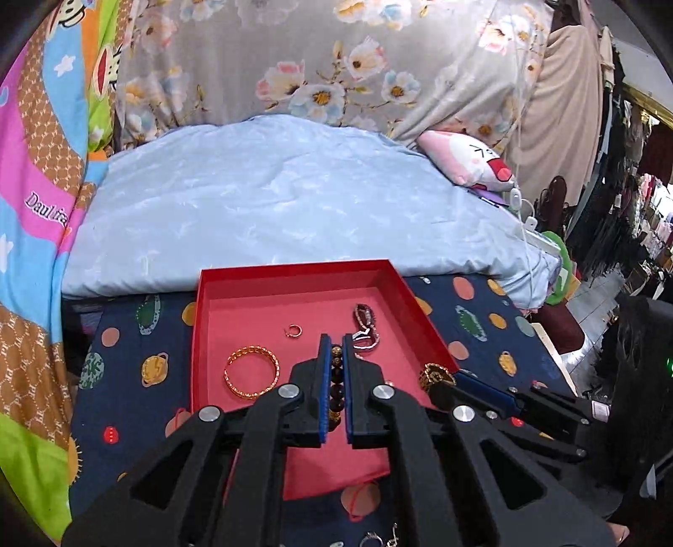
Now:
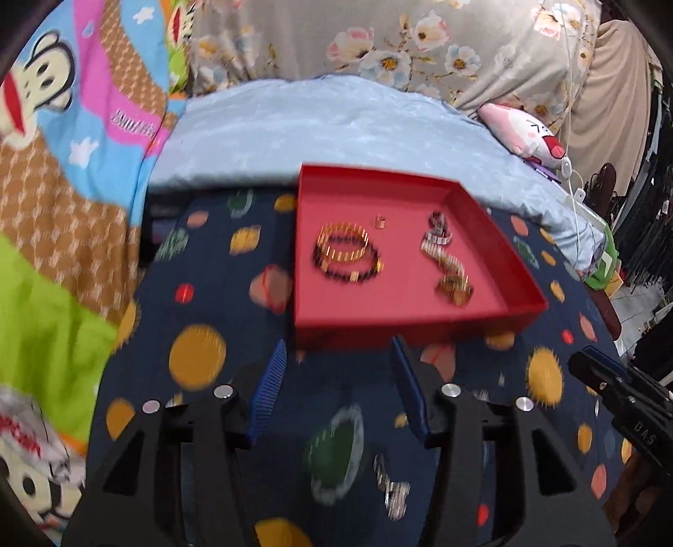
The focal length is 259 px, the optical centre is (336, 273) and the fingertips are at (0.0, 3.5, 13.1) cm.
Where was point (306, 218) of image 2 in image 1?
[212, 336]
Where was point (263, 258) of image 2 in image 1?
[174, 388]
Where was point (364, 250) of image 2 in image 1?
[274, 375]
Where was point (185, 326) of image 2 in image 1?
[118, 470]
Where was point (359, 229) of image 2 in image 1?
[267, 350]
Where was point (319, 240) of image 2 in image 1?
[223, 372]
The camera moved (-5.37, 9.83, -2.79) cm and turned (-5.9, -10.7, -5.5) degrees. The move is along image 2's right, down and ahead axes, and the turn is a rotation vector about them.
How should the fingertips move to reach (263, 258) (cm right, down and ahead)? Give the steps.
Match in image 1: (174, 388)
Lens distortion: too large to triangulate
Depth by eye ~ 26.4 cm
Right of the camera ~ -7.6 cm
Down from the camera ~ -1.6 cm
From the fingertips = (right, down, depth) - fingertips = (-7.6, -1.6, 26.4) - (0.0, 3.5, 13.1) = (-7.6, -5.1, 13.3) cm
Would closing now pinch that exact spot? no
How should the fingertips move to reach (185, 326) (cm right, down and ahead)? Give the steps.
Match in image 1: (118, 470)
Lens distortion: too large to triangulate
Depth by eye ~ 19.8 cm
Right of the camera ~ -13.4 cm
Down from the camera ~ 4.7 cm
From the fingertips = (right, down, depth) - fingertips = (-13.4, 4.7, 19.8) - (0.0, 3.5, 13.1) = (-13.4, 1.2, 6.7) cm
Would closing now pinch that exact spot? no
